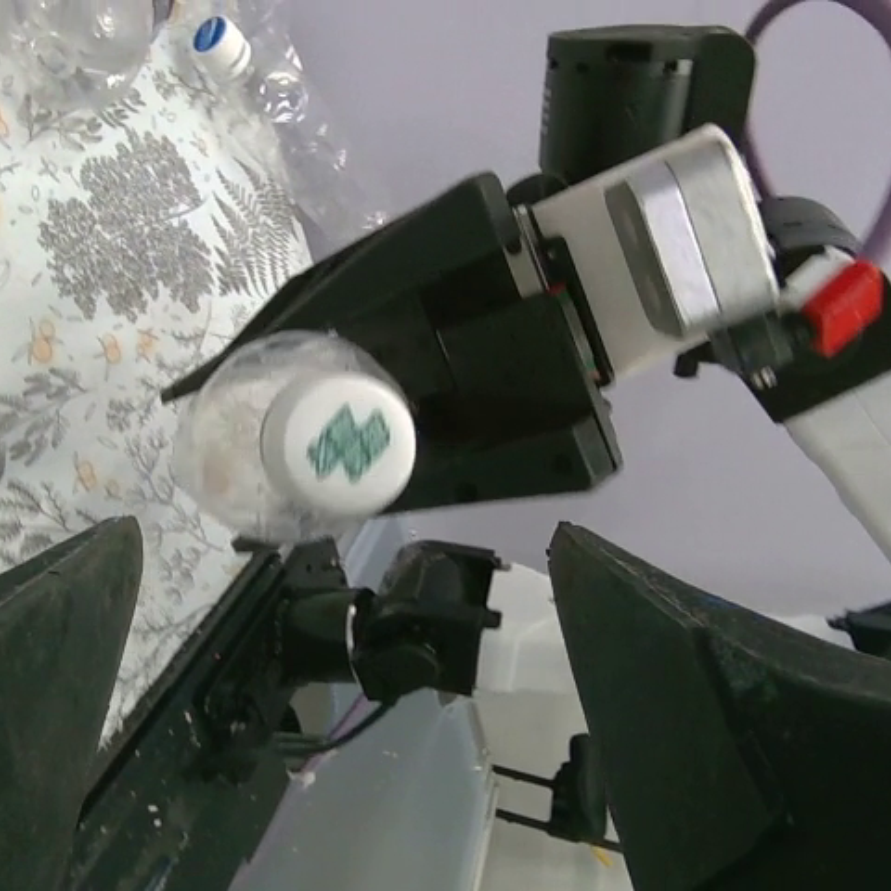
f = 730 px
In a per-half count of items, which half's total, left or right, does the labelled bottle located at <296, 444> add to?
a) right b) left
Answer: b
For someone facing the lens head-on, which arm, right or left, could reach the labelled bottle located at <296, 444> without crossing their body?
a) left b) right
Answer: b
